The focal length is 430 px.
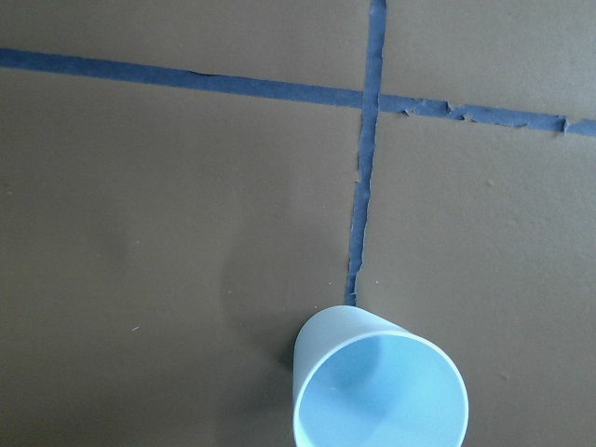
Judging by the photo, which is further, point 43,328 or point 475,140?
point 475,140

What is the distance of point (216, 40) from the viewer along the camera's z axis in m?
0.259

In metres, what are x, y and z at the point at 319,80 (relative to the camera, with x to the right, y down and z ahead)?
(0.013, -0.090, 0.268)

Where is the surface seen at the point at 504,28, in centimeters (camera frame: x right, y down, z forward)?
(13.3, -12.8, 27.9)

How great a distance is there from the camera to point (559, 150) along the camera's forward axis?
0.291 metres

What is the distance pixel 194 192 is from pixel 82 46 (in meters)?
0.105

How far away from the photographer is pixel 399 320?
287mm

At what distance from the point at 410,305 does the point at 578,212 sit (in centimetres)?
13.4

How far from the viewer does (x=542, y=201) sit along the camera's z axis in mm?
292

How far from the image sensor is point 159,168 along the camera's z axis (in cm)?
26.1

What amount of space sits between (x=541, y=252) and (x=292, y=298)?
17.3cm

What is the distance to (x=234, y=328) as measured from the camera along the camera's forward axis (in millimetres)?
275

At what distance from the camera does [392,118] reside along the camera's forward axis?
0.275 m

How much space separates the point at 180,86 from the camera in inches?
10.18

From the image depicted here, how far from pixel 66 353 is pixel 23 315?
3.4 centimetres

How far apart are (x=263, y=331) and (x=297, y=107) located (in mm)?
142

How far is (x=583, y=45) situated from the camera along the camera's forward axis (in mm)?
287

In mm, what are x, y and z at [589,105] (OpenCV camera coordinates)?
(197, -81, 291)

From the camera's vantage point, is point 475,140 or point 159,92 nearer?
point 159,92

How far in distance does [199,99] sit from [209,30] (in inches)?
1.61
